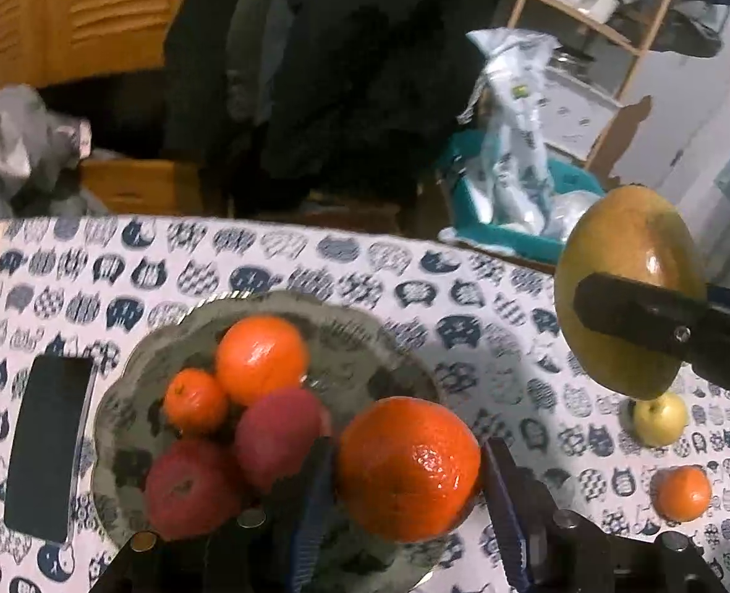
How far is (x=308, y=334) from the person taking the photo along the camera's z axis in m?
0.31

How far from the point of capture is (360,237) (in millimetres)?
383

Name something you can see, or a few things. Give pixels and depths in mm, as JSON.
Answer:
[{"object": "bowl", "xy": [172, 348], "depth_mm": 273}]

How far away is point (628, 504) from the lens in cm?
26.3

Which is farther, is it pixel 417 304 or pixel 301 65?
pixel 301 65

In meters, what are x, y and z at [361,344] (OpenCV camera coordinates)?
(-0.003, 0.039, 0.305)

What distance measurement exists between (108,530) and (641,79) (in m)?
1.99

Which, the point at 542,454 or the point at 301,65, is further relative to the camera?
the point at 301,65

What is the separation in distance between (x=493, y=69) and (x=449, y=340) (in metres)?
0.37

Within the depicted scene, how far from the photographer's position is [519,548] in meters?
0.06

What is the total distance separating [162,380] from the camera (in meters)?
0.27

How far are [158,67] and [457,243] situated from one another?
0.62 metres

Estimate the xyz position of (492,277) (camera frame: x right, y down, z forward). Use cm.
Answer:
(13.1, -2.2, 37.9)

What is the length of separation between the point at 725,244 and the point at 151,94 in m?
1.95

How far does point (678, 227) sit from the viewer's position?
4.06 inches

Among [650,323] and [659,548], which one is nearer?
[659,548]

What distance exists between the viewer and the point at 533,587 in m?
0.05

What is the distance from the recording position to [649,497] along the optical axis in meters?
0.27
